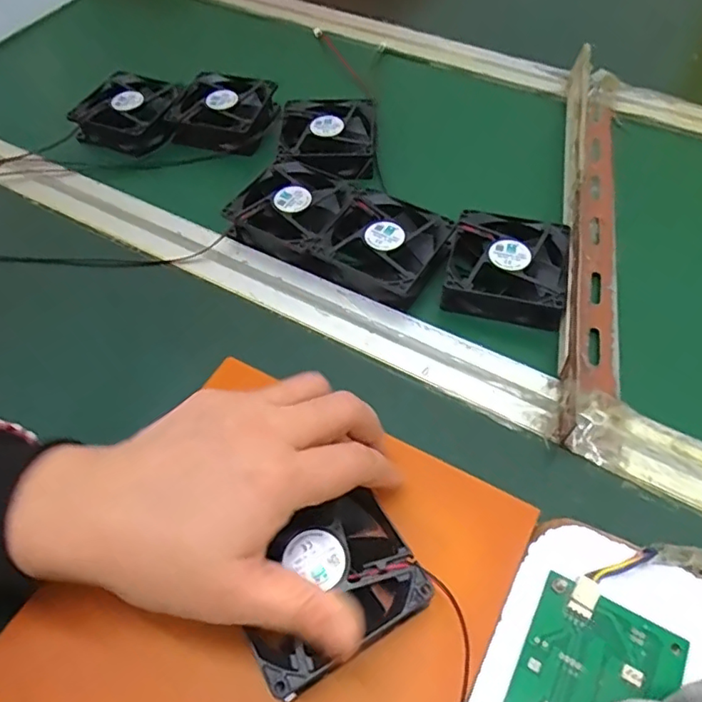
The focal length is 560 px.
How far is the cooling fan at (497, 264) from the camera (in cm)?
40.3
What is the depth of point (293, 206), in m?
0.426
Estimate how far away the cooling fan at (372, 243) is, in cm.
41.6
